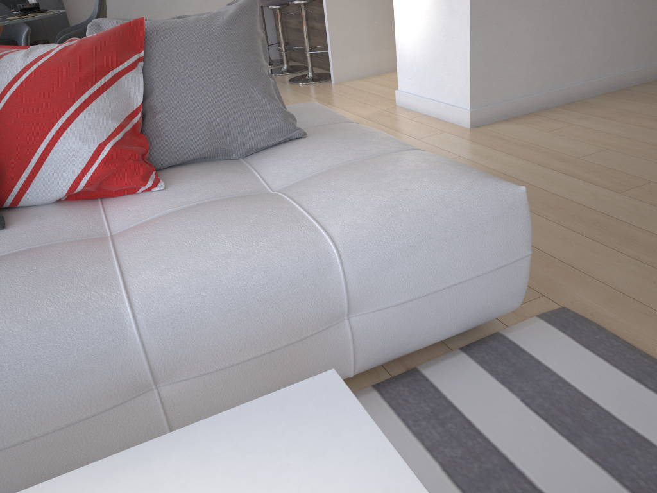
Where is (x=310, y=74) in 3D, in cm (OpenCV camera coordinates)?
(-15, -145, 480)

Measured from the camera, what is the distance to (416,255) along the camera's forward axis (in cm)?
122

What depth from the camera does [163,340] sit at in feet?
3.44

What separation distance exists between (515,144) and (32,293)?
2.35 m

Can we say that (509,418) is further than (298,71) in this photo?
No

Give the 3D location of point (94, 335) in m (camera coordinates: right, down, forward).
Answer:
(-0.41, 0.16, 1.01)

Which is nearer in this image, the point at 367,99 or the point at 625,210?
the point at 625,210

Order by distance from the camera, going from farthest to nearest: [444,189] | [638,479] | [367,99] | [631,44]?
[367,99]
[631,44]
[444,189]
[638,479]

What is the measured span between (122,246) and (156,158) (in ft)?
1.45

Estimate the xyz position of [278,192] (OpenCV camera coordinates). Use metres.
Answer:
(-0.12, -0.14, 1.43)

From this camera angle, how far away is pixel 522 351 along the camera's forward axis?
1399mm

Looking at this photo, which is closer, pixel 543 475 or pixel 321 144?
pixel 543 475

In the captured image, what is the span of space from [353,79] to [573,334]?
3.59 meters

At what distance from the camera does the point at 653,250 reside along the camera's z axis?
1.77 meters

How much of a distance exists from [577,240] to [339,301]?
1.07 meters

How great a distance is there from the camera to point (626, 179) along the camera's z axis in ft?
7.46

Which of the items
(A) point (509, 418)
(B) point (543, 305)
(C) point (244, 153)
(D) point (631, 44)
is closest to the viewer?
(A) point (509, 418)

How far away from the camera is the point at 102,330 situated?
1.01m

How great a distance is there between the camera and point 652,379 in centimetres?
127

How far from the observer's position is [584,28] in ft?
10.5

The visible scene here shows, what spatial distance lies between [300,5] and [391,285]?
3.91m

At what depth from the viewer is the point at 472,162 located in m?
2.64

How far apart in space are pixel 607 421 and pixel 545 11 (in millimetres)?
2537
